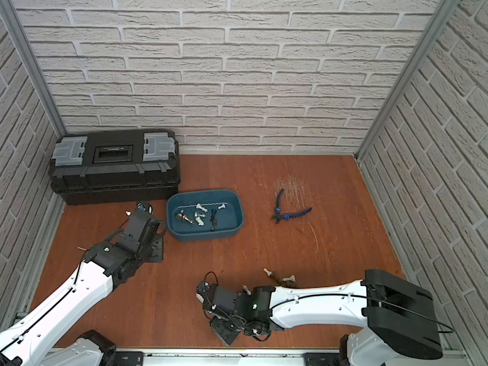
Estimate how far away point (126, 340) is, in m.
0.803
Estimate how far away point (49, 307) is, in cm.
46.4
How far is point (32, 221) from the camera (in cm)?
100.1
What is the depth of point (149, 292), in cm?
88.1
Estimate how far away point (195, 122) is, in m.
1.154
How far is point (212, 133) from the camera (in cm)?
119.9
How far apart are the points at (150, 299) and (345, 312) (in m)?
0.554
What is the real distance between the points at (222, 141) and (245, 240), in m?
0.433
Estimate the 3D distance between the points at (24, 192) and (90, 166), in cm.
22.2
